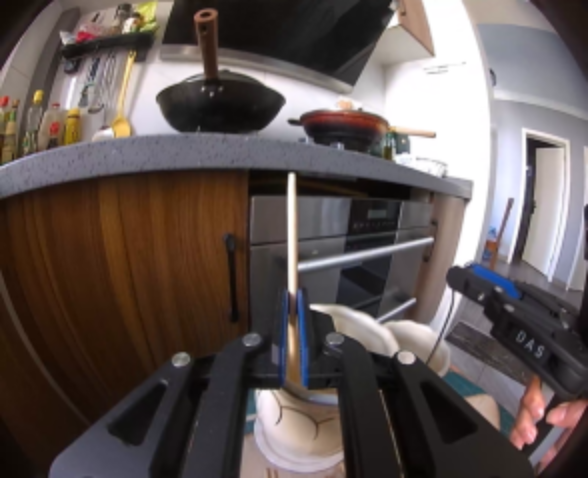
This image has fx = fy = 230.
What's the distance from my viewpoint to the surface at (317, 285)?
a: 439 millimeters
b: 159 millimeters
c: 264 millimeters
a

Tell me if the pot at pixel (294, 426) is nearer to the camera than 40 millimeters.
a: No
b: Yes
a

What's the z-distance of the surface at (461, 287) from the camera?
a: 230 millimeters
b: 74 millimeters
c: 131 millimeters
c

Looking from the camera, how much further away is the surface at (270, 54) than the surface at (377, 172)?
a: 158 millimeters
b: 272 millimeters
b

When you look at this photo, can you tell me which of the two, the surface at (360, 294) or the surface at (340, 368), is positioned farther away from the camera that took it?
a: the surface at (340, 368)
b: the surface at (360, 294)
b

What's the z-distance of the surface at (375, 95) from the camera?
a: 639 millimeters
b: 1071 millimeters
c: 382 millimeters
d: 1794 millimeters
b

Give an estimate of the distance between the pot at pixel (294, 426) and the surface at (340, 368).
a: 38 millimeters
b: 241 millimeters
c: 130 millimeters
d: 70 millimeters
d

